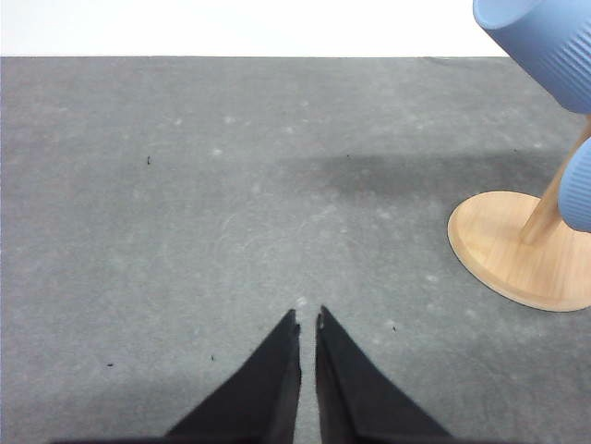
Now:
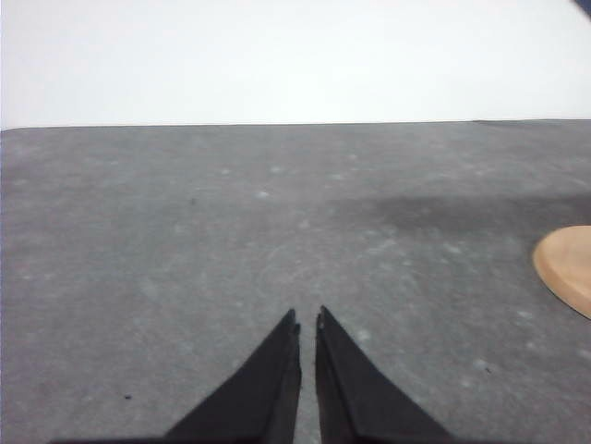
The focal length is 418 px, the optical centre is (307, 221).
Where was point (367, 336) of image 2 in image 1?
[304, 302]
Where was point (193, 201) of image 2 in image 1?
[148, 160]
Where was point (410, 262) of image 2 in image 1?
[346, 229]
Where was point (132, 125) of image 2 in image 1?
[75, 56]
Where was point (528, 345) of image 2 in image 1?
[428, 306]
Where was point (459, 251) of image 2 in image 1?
[389, 216]
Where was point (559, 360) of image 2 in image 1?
[449, 319]
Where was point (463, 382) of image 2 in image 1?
[374, 340]
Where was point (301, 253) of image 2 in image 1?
[252, 221]
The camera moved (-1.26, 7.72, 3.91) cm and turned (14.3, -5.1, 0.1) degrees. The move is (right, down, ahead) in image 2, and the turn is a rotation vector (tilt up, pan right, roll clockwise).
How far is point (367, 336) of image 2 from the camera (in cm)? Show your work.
In image 1: (304, 302)
Lens distortion: small
Corrected for the turn = (304, 302) rotated by (-14.3, 5.1, -0.1) degrees = (343, 419)
Shift in y = 419 - 336 = 83 px
Pixels from centre = 419 - 221 = 198 px
Depth = (focal length * move down - pixels from centre * move ahead) / shift = (418 * 7.72 - 198 * 3.91) / 83 = (3226.96 - 774.18) / 83 = 2452.78 / 83 = 29.6 cm
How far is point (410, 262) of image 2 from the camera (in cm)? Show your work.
In image 1: (346, 229)
Lens distortion: small
Corrected for the turn = (346, 229) rotated by (-14.3, 5.1, -0.1) degrees = (386, 337)
Shift in y = 337 - 262 = 75 px
Pixels from centre = 337 - 221 = 116 px
Depth = (focal length * move down - pixels from centre * move ahead) / shift = (418 * 7.72 - 116 * 3.91) / 75 = (3226.96 - 453.56) / 75 = 2773.4 / 75 = 37.0 cm
